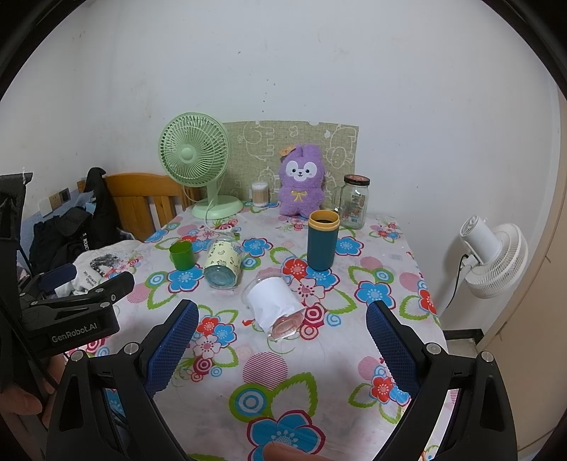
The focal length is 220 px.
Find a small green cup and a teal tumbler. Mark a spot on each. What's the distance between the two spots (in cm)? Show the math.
Small green cup: pixel (181, 255), depth ≈ 41.3 cm
Teal tumbler: pixel (323, 221), depth ≈ 41.8 cm
Gap in the image plane ≈ 29.3 cm
Depth gap = 41.8 − 41.3 = 0.5 cm
Distance = √(gap in the image plane² + depth gap²) = √(29.3² + 0.5²) = 29.3 cm
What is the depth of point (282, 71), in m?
0.531
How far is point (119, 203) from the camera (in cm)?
88.2
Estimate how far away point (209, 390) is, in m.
0.220
